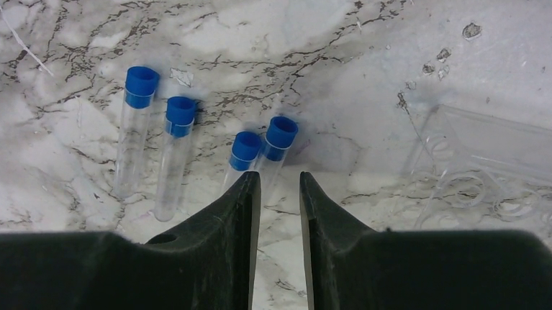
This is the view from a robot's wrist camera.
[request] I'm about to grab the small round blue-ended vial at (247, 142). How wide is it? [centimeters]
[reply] About 1.2 centimeters
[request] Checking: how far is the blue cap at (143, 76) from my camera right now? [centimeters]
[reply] About 14.1 centimeters
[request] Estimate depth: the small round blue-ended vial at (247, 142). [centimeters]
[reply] About 14.8 centimeters
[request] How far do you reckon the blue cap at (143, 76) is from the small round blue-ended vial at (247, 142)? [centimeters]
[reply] About 5.5 centimeters
